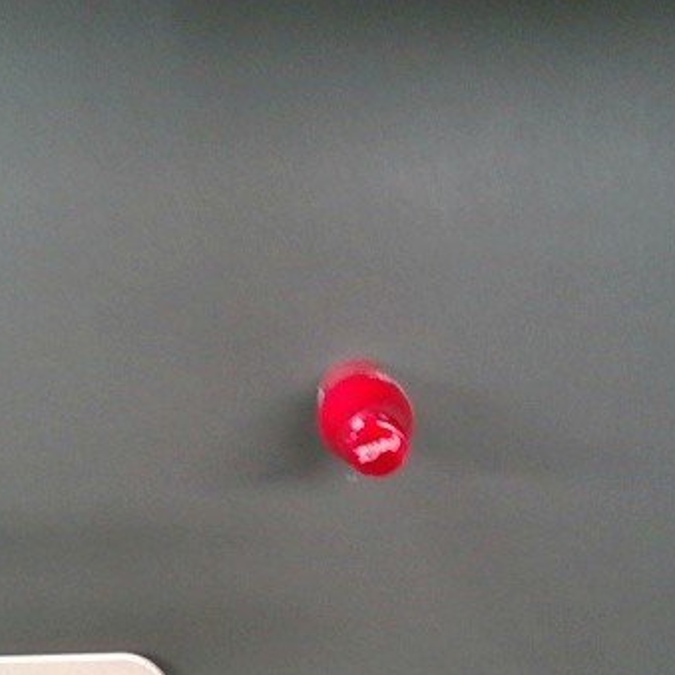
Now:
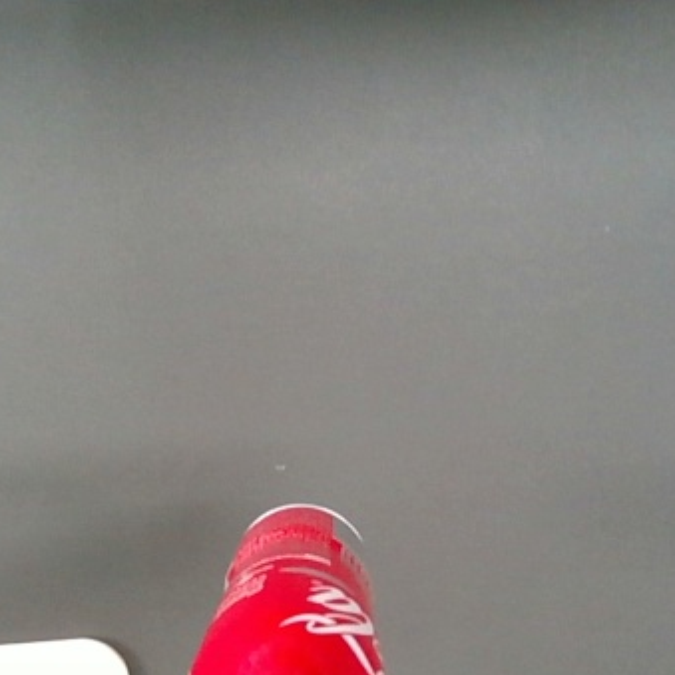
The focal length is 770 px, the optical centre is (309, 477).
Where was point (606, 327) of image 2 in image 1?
out of view
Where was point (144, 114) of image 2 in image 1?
[241, 100]
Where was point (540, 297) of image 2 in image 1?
[638, 311]
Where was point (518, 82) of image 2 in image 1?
[627, 88]
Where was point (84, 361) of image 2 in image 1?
[156, 353]
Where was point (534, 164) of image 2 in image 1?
[639, 172]
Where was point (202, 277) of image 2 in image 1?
[287, 271]
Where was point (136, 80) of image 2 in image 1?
[235, 65]
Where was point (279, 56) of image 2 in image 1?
[384, 49]
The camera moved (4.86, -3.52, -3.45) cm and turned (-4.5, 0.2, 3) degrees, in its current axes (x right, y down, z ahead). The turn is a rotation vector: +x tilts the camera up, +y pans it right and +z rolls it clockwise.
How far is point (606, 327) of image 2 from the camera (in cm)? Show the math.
In image 1: out of view, so can't triangulate
Depth by eye ≈ 53.7 cm
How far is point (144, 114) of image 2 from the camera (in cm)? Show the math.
In image 1: (241, 100)
Lens distortion: small
With the camera's turn undone = (241, 100) rotated by (4.5, -0.2, -3) degrees = (213, 26)
Disparity in y = 26 − 114 = -88 px
Pixels from centre = 26 − 477 = -451 px
Depth = (focal length × move down − pixels from centre × move ahead) ÷ disparity = (770 × (-3.52) − (-451) × (-3.45)) ÷ (-88) = (-2710.4 − 1555.95) ÷ (-88) = -4266.35 ÷ (-88) = 48.5 cm
